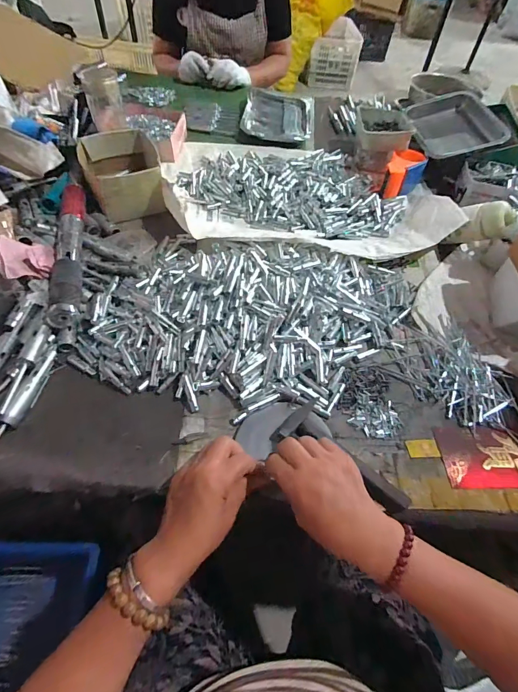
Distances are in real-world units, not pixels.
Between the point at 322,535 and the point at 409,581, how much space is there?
0.307ft

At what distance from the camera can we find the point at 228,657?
0.510 m

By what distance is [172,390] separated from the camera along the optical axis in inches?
20.92

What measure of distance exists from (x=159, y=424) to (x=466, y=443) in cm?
42.5

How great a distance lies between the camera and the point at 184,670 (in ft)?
1.571

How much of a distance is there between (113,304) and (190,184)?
0.371 m

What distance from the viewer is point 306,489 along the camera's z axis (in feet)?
1.222

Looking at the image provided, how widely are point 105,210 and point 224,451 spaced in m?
0.539

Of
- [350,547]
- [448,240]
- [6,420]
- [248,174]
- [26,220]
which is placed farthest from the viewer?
[248,174]

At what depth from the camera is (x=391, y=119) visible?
993 millimetres

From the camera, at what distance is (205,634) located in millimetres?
518

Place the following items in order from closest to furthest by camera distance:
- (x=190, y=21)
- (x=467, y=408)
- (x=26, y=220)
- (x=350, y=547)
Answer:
(x=350, y=547) < (x=467, y=408) < (x=26, y=220) < (x=190, y=21)

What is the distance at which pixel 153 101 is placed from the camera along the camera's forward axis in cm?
107.8

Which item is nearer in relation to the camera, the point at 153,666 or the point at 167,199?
the point at 153,666

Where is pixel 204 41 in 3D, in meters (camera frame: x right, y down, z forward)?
(-0.182, -1.030, 1.246)

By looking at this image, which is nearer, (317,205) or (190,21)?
(317,205)

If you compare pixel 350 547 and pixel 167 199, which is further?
pixel 167 199

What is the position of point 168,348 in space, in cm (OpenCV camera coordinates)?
(-12.5, 0.3, 52.6)

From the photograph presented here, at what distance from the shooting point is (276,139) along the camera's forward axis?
38.45 inches

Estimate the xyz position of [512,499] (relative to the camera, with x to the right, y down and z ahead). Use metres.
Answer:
(0.325, 0.197, 0.470)

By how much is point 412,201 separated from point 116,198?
66.6cm

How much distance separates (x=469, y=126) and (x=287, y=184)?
1.895 feet

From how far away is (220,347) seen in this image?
21.18 inches
